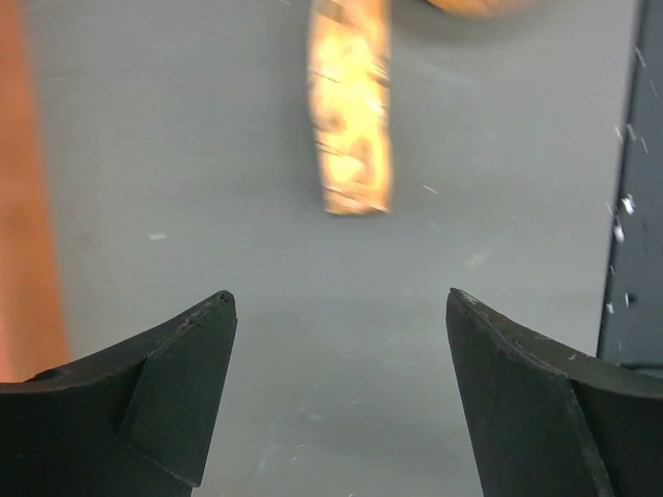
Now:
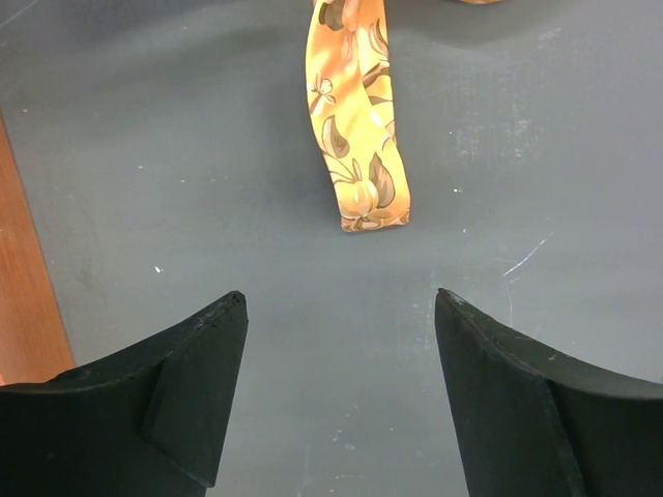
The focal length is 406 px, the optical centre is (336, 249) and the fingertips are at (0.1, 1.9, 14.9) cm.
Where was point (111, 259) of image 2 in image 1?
[114, 224]
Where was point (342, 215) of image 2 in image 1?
[329, 190]
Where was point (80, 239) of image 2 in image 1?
[86, 203]
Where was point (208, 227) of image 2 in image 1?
[208, 200]
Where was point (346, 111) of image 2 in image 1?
[343, 96]
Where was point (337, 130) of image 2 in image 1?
[333, 112]
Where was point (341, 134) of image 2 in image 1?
[336, 115]
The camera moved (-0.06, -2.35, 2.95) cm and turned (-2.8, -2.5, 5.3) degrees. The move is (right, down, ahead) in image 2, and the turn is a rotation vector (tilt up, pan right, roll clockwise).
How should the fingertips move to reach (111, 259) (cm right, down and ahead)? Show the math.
Match in image 1: (114, 224)
Lens distortion: small
With the camera's turn undone = (114, 224) rotated by (2.8, 2.5, -5.3) degrees = (134, 224)
Parallax in y = 224 − 259 = -35 px
Pixels from centre = 224 − 249 = -25 px
Depth = (focal length × move down − pixels from centre × move ahead) ÷ parallax = (406 × (-2.35) − (-25) × 2.95) ÷ (-35) = (-954.1 − (-73.75)) ÷ (-35) = -880.35 ÷ (-35) = 25.2 cm
Right of the camera ≈ -14.2 cm
Down from the camera ≈ 0.6 cm
Offset = (right, down, depth) − fingertips = (-14.2, 0.6, 25.2) − (0.1, 1.9, 14.9) = (-14.3, -1.3, 10.3) cm
Would the fingertips close on that exact spot? no
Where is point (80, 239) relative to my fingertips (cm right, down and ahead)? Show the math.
Match in image 1: (86, 203)
Lens distortion: small
With the camera's turn undone = (86, 203) rotated by (2.8, 2.5, -5.3) degrees = (105, 206)
Parallax in y = 206 − 239 = -33 px
Pixels from centre = 206 − 249 = -43 px
Depth = (focal length × move down − pixels from centre × move ahead) ÷ parallax = (406 × (-2.35) − (-43) × 2.95) ÷ (-33) = (-954.1 − (-126.85)) ÷ (-33) = -827.25 ÷ (-33) = 25.1 cm
Right of the camera ≈ -16.1 cm
Down from the camera ≈ -0.6 cm
Offset = (right, down, depth) − fingertips = (-16.1, -0.6, 25.1) − (0.1, 1.9, 14.9) = (-16.2, -2.5, 10.2) cm
Would the fingertips close on that exact spot? no
